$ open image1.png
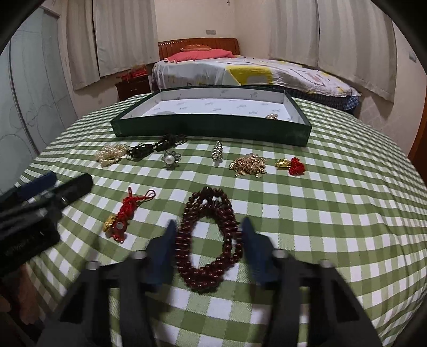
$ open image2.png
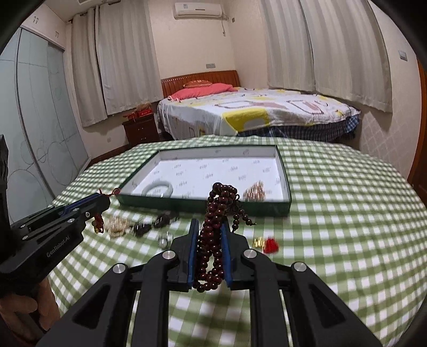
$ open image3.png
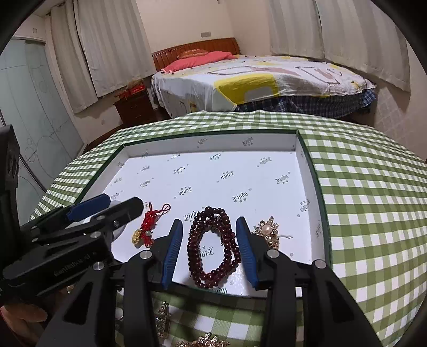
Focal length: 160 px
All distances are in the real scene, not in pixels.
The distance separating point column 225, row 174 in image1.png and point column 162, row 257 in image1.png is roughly 11.7 centimetres.
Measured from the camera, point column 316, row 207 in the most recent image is 13.0 centimetres away.
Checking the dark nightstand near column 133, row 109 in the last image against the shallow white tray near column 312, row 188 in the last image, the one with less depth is the shallow white tray.
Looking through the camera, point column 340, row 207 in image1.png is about 12.8 centimetres away.
